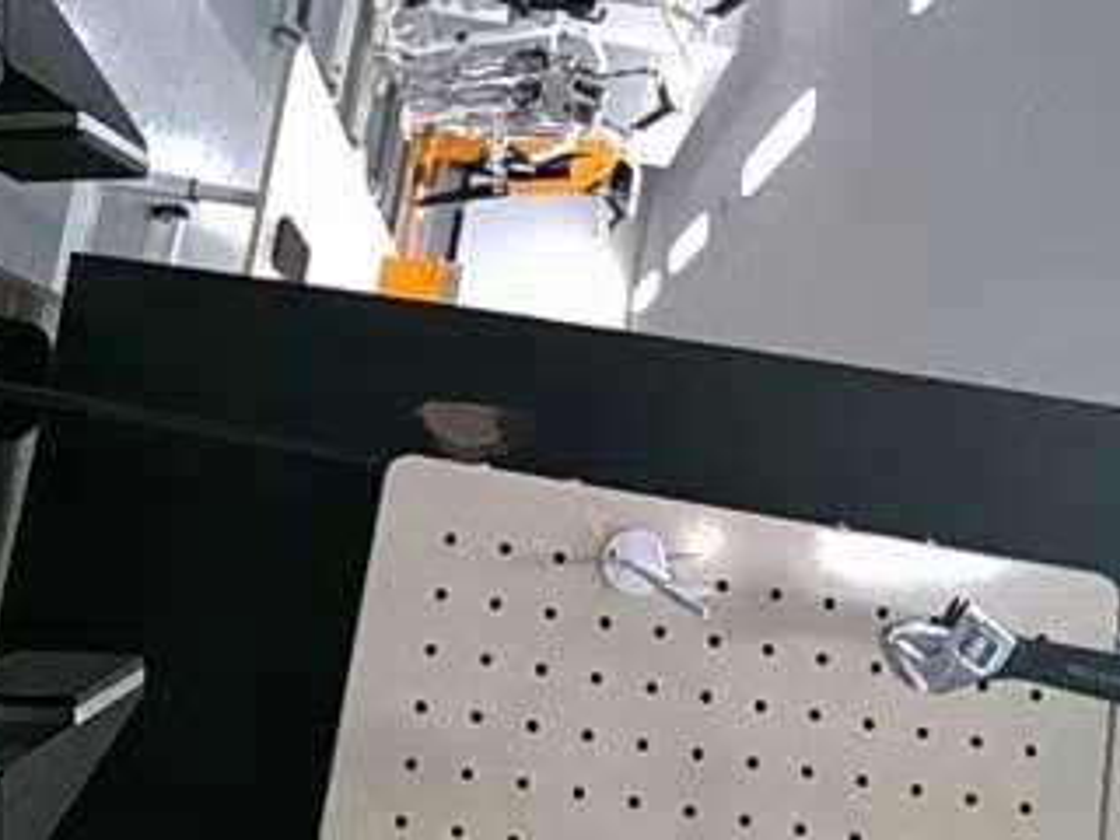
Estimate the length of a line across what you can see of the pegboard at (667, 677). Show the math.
True size ≈ 39.8 cm
Edges: (359, 647), (1107, 722)
Size in the image = √((1107 - 359)² + (722 - 647)²) = 752 px
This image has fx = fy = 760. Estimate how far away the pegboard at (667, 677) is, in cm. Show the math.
Distance = focal length × true size / size in the image = 760 × 39.8 / 752 = 40.2 cm
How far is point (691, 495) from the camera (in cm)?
49.0
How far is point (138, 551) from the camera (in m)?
0.52
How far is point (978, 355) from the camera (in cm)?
268.4
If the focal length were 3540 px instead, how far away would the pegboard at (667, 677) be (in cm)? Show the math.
Distance = focal length × true size / size in the image = 3540 × 39.8 / 752 = 187.4 cm
